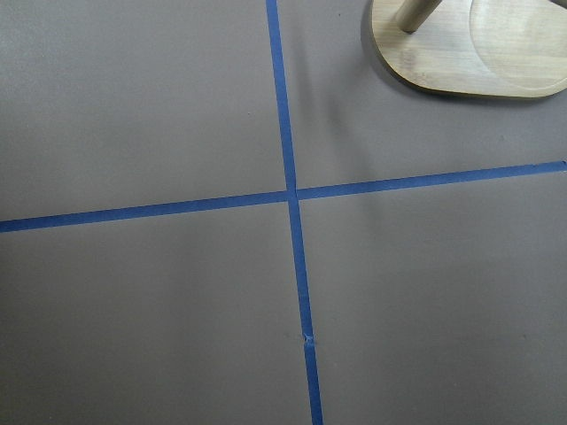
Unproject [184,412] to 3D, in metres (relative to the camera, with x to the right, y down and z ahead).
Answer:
(-0.089, 0.177, 0.370)

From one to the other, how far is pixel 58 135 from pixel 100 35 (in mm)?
96

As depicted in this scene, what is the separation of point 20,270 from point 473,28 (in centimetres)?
46.3

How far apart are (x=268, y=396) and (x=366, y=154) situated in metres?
0.238

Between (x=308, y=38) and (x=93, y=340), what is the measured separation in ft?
1.095

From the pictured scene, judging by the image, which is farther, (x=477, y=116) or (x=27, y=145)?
(x=477, y=116)

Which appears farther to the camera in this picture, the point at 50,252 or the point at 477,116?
the point at 477,116

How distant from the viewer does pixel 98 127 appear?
0.366 meters

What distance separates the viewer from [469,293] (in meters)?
0.387

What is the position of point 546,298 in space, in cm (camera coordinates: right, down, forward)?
(25.1, 8.0, 39.2)

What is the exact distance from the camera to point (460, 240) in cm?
38.7

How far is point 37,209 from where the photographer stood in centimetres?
36.2

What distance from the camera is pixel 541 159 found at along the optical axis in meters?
0.392

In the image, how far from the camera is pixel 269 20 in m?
0.376

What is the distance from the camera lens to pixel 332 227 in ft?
1.244

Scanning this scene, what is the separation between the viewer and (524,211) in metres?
0.391

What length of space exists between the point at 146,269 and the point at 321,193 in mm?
171

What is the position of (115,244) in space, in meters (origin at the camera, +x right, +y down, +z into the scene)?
(-0.150, 0.027, 0.366)

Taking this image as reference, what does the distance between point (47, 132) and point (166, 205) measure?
0.122m

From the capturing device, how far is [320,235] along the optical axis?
378mm
